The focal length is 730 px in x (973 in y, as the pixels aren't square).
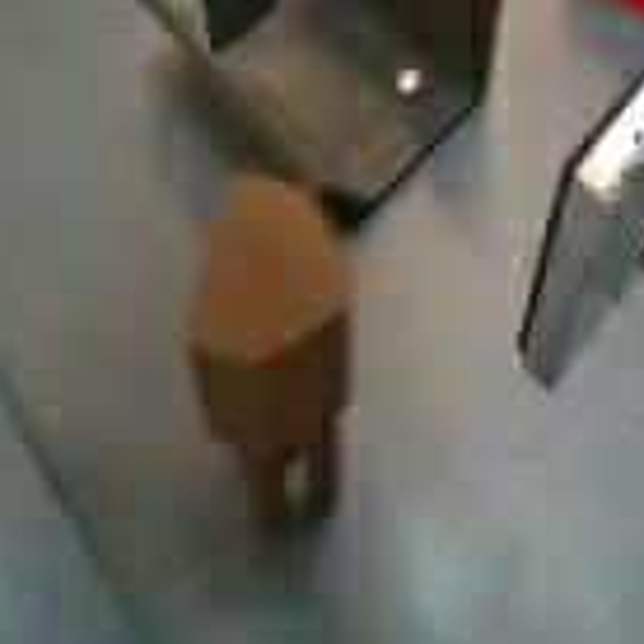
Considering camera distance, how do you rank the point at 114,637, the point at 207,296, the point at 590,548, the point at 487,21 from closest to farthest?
the point at 207,296 < the point at 114,637 < the point at 590,548 < the point at 487,21

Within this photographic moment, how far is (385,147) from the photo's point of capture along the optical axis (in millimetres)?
314

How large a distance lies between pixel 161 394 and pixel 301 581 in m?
0.08

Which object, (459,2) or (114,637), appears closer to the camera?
(114,637)

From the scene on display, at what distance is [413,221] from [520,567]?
4.53 inches

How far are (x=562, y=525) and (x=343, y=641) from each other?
0.08 m

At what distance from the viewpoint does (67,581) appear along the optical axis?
0.23 m

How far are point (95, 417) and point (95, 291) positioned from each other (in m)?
0.04

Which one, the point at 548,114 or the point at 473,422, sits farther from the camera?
the point at 548,114

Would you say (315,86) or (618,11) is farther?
(618,11)

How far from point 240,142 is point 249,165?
11mm

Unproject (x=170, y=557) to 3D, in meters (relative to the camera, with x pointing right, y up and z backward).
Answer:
(-0.052, -0.061, -0.253)

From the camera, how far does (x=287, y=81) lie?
0.33 meters

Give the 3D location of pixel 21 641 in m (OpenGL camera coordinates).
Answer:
(-0.084, -0.067, -0.208)

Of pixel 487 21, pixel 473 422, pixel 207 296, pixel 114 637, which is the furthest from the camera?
pixel 487 21

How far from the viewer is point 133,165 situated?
0.32m

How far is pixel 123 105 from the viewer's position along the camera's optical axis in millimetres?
338

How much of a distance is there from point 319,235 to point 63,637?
119 mm

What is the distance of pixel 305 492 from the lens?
0.26 m

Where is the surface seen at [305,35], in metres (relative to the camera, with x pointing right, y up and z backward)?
(-0.008, 0.102, -0.343)

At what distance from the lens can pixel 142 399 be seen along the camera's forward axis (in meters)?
0.28

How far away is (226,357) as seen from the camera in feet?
0.56

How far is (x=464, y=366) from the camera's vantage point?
0.912ft
